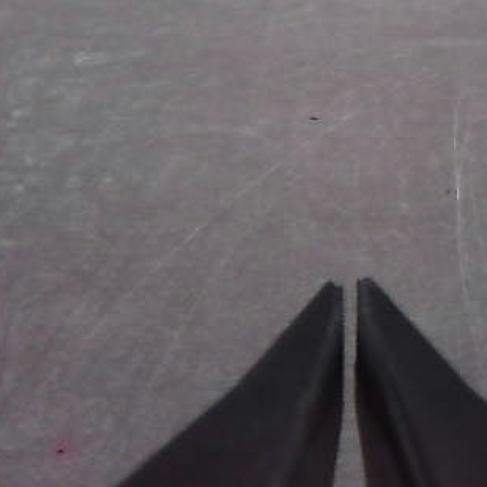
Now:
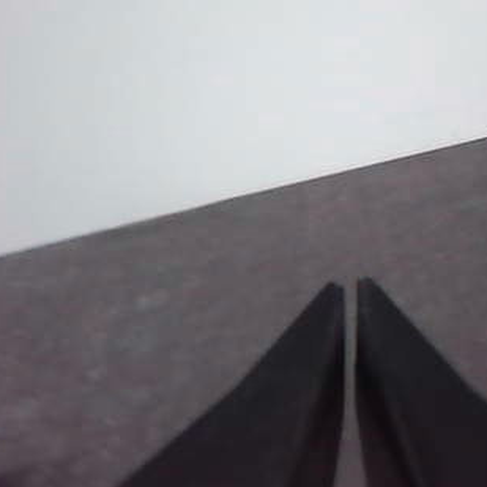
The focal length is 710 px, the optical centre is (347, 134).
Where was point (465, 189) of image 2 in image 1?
[437, 28]
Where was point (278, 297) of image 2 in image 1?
[225, 84]
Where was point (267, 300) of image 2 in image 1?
[213, 85]
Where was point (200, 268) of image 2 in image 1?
[147, 40]
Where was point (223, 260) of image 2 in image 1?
[172, 38]
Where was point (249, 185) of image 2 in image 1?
out of view
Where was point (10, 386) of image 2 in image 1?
out of view
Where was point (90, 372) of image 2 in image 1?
[14, 111]
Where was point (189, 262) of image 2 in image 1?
[136, 32]
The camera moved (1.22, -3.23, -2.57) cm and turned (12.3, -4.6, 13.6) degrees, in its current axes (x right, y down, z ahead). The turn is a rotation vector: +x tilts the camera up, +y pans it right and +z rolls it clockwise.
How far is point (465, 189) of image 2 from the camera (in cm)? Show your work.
Match in image 1: (437, 28)
Lens distortion: small
With the camera's turn undone = (437, 28) rotated by (-12.3, 4.6, -13.6) degrees = (484, 155)
Parallax in y = 155 - 189 = -34 px
Pixels from centre = 155 - 134 = 21 px
Depth = (focal length * move down - pixels from centre * move ahead) / parallax = (710 * (-3.23) - 21 * (-2.57)) / (-34) = (-2293.3 - (-53.97)) / (-34) = -2239.33 / (-34) = 65.9 cm
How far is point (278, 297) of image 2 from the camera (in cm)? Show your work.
Match in image 1: (225, 84)
Lens distortion: small
With the camera's turn undone = (225, 84) rotated by (-12.3, 4.6, -13.6) degrees = (291, 259)
Parallax in y = 259 - 297 = -38 px
Pixels from centre = 259 - 134 = 125 px
Depth = (focal length * move down - pixels from centre * move ahead) / parallax = (710 * (-3.23) - 125 * (-2.57)) / (-38) = (-2293.3 - (-321.25)) / (-38) = -1972.05 / (-38) = 51.9 cm
